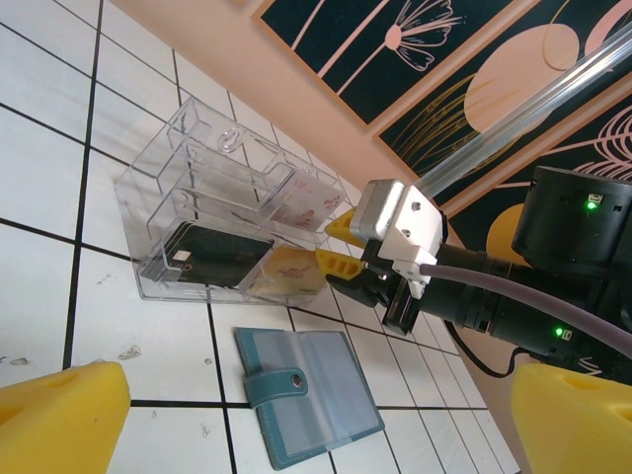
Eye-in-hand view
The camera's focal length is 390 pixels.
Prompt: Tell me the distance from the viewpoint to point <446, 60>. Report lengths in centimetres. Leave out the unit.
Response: 73.0

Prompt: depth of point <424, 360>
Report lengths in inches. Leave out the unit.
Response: 22.9

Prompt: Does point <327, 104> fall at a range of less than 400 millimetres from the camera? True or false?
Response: False

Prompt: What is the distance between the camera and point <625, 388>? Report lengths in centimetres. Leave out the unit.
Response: 7.7

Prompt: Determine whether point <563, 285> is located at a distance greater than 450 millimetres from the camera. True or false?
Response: False

